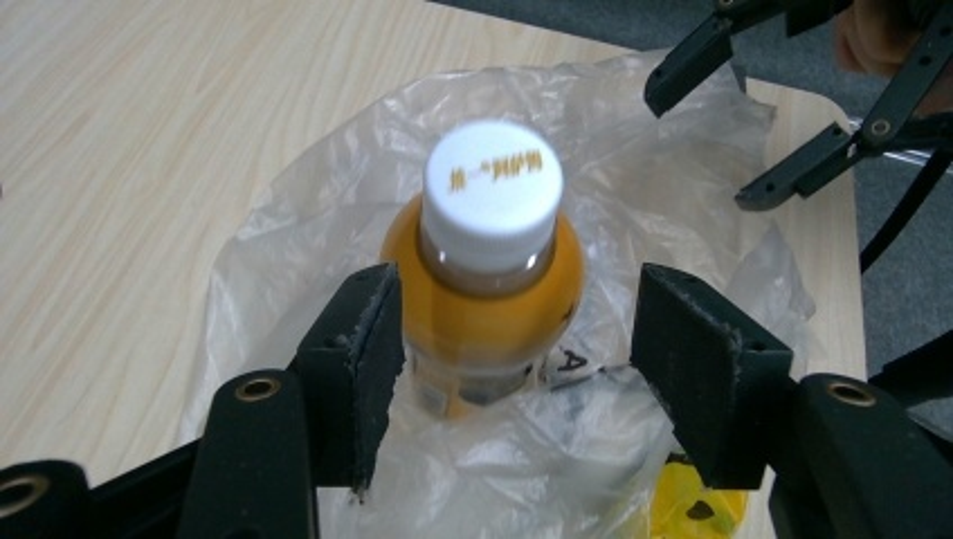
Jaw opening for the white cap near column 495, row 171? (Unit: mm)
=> 28 millimeters
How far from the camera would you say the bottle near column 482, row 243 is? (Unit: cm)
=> 10 centimeters
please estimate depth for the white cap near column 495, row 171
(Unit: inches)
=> 4 inches
